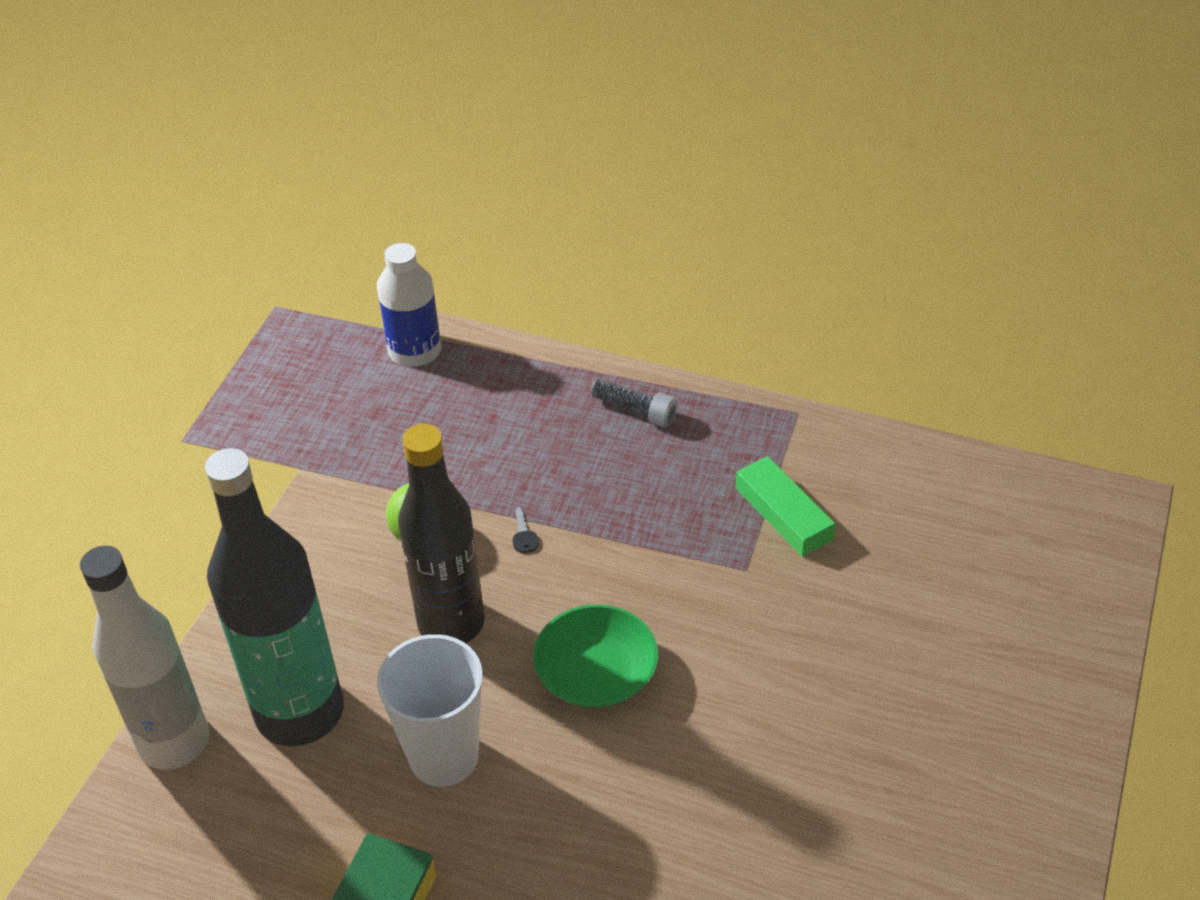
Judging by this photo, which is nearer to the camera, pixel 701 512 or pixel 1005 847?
pixel 1005 847

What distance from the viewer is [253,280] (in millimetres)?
3160

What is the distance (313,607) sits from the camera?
1.198 meters

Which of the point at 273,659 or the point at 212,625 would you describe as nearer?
the point at 273,659

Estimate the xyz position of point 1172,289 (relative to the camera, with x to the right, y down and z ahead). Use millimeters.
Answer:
(1126, -316, 3064)

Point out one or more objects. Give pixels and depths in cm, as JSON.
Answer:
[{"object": "bolt", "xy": [638, 401], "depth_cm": 152.0}, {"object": "key", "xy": [524, 536], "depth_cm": 142.9}]

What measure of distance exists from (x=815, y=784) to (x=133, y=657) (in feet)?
1.772

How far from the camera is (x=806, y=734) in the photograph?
1.279m

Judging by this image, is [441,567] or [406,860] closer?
[406,860]

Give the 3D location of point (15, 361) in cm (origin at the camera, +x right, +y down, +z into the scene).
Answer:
(-113.1, -17.1, 301.3)

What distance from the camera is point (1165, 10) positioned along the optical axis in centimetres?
376.4

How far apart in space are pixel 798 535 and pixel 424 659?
367mm

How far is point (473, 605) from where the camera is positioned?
1.328 metres

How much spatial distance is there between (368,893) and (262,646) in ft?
0.659

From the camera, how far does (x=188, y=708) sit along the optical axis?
4.076 feet

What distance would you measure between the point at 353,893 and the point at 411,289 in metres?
0.613

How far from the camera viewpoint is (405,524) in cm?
125.3

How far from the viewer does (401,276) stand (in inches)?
60.00
